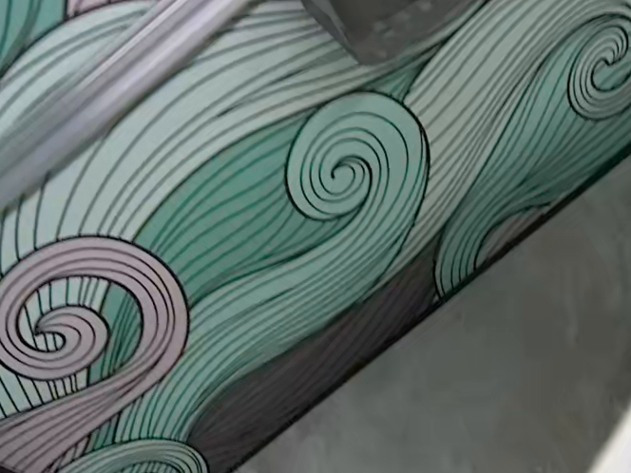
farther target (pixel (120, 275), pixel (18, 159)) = Pixel (120, 275)
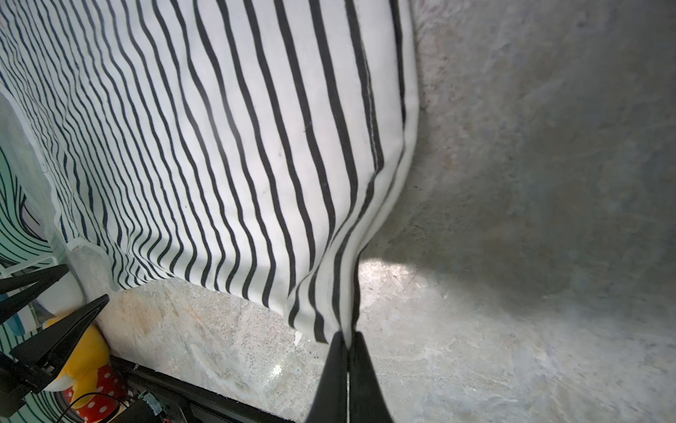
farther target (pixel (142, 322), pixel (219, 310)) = Pixel (142, 322)
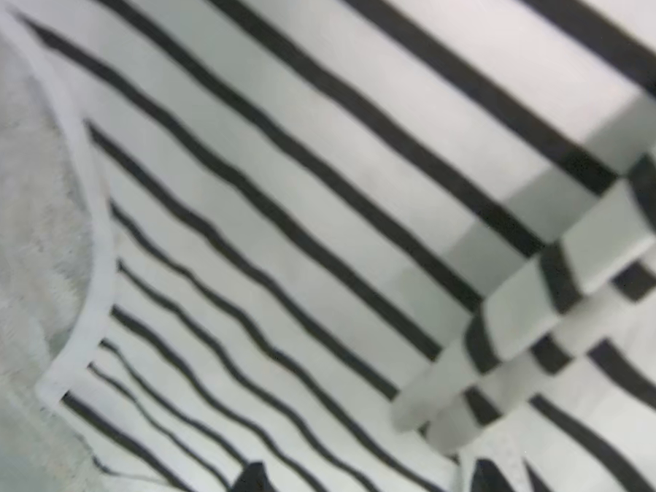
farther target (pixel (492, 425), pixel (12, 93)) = Pixel (12, 93)
